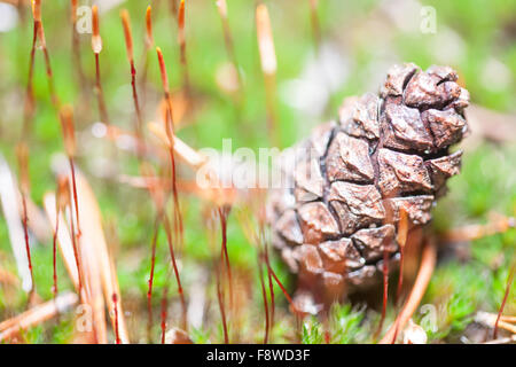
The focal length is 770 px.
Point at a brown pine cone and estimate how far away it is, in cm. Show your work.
Pixel: (366, 180)
Edges: (297, 293), (448, 68)
Span in pixels = sqrt((448 - 297)^2 + (293 - 68)^2) = 271 px
True span ≈ 3.7 cm
Depth = focal length * true span / span in pixels = 770 * 3.7 / 271 = 10.5 cm
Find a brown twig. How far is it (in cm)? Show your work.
Pixel: (414, 293)
Edges: (389, 343), (435, 244)
Span in pixels = sqrt((435 - 389)^2 + (343 - 244)^2) = 109 px
True span ≈ 1.6 cm
Depth = focal length * true span / span in pixels = 770 * 1.6 / 109 = 11.3 cm
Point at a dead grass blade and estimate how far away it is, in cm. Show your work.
Pixel: (100, 255)
Edges: (77, 172), (125, 342)
Span in pixels = sqrt((125 - 77)^2 + (342 - 172)^2) = 177 px
True span ≈ 2.7 cm
Depth = focal length * true span / span in pixels = 770 * 2.7 / 177 = 11.7 cm
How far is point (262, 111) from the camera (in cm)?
14.6
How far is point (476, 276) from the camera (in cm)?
11.7
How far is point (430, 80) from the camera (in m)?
0.102
